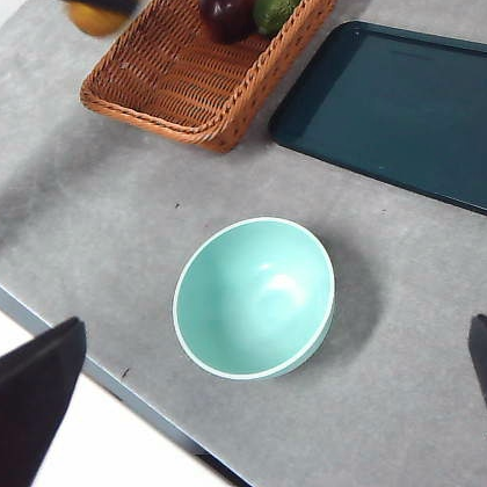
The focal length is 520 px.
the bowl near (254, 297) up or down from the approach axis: down
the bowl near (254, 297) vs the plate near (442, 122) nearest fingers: the bowl
